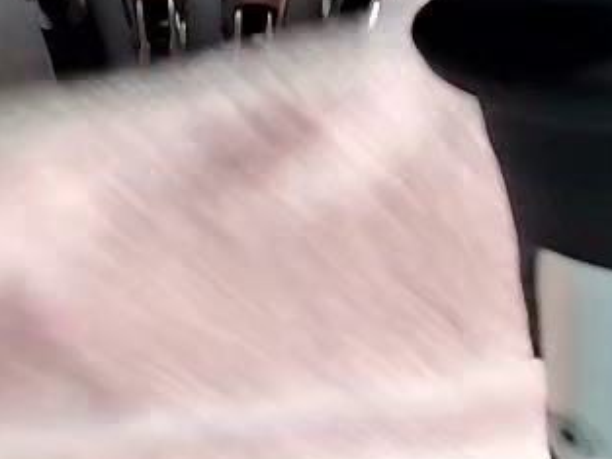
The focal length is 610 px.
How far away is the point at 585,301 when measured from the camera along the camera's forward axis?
0.249 feet

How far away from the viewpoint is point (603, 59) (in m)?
0.057

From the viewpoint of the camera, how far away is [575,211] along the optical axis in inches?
2.69

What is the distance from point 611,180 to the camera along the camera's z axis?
0.065m

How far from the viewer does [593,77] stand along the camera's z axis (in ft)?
0.190

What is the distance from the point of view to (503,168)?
0.074 meters

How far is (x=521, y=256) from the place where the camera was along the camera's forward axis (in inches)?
3.23
